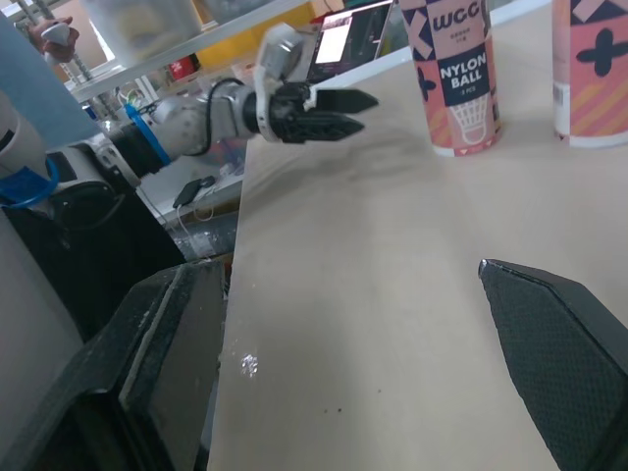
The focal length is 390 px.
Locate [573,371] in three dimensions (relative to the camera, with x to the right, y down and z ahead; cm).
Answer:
(4.5, 2.4, 6.7)

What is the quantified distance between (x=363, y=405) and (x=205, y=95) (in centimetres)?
37.3

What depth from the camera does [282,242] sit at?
344 mm

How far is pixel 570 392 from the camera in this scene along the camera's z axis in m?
0.068

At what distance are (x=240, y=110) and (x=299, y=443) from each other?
0.340 m

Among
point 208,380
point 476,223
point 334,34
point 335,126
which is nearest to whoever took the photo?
point 208,380

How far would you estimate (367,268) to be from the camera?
0.910ft

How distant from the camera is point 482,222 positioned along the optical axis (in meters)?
0.271

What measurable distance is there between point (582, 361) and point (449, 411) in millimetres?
128

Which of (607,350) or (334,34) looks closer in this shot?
(607,350)

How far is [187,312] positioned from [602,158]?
1.050 ft

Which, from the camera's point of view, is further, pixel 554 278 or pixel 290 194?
pixel 290 194

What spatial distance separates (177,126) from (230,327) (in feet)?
0.828

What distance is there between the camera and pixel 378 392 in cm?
19.8

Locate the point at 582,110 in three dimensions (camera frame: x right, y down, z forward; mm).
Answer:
(199, -94, 285)

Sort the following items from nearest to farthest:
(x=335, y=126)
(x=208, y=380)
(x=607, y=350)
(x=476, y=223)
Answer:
(x=607, y=350) → (x=208, y=380) → (x=476, y=223) → (x=335, y=126)

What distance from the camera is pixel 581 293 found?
73mm

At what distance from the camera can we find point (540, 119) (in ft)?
1.159

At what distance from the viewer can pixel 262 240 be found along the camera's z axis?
0.358m

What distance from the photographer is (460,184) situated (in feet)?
1.037

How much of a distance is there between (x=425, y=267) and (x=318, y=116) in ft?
0.671

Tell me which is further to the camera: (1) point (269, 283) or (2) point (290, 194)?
(2) point (290, 194)

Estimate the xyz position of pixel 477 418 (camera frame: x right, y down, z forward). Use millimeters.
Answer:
(72, 81, 170)
